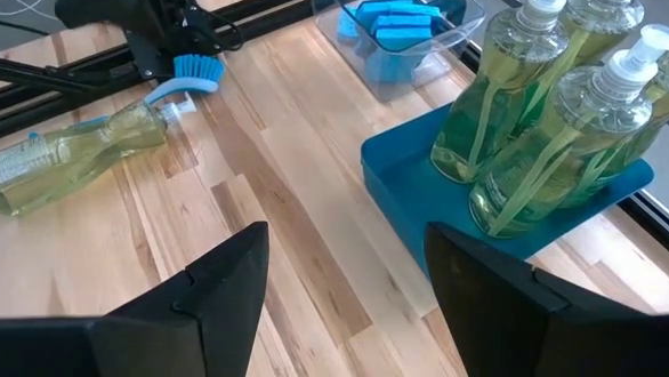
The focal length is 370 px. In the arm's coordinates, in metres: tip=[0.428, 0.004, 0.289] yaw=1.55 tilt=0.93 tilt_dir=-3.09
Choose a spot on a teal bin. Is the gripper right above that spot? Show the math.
Teal bin: pixel (402, 183)
Going straight down, the gripper lands at: (358, 354)
Offset right in the picture ~ 0.064 m
Offset up in the picture ~ 0.187 m
Picture right, in the arm's axes = (cos(yaw), sin(yaw)) = (cos(1.55), sin(1.55)) = (0.021, 1.000)
Picture up, in the arm's axes = (-sin(yaw), cos(yaw)) = (-1.000, 0.021)
Move = offset right * picture right + offset up * picture up = 0.064 * (0.021, 1.000) + 0.187 * (-1.000, 0.021) = (-0.186, 0.068) m
New position = tip + move = (0.428, 0.004) + (-0.186, 0.068) = (0.242, 0.072) m
Length of the move = sqrt((-0.186)**2 + 0.068**2) = 0.198 m
Lined up (within 0.02 m)? 0.198 >= 0.02, so no
